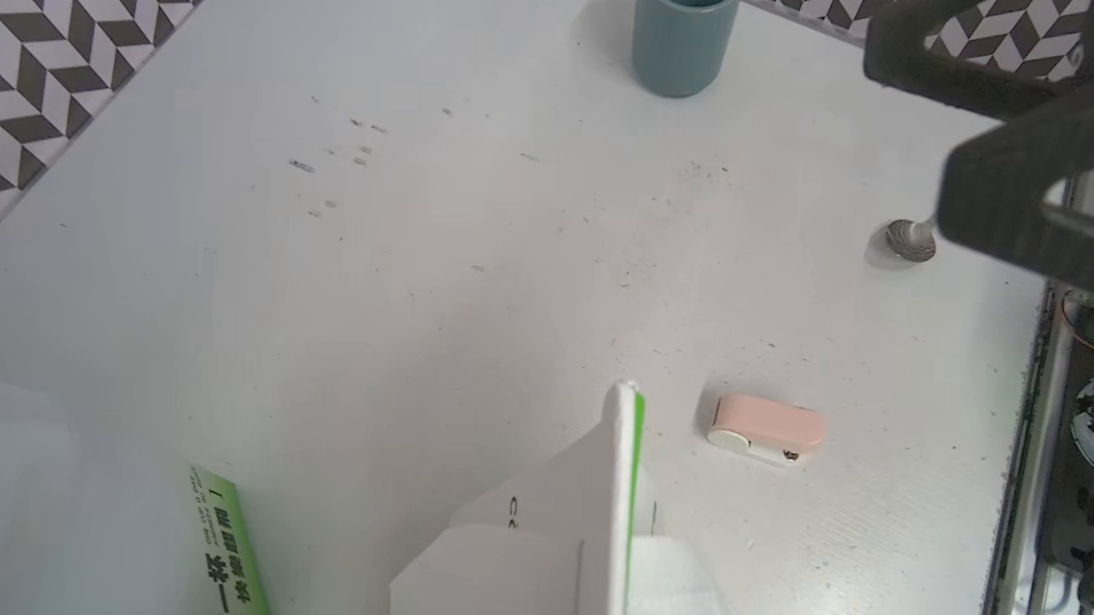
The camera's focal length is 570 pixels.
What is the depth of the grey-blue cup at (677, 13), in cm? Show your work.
Actual size ≈ 7.1 cm
Opposite edges: (635, 8), (734, 22)
Size in pixels = √((734 - 635)² + (22 - 8)²) = 100 px
Distance = focal length · actual size / size in pixels = 570 · 7.1 / 100 = 40.5 cm
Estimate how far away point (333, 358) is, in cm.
37.8
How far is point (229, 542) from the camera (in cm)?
30.5
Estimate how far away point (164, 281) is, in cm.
39.2
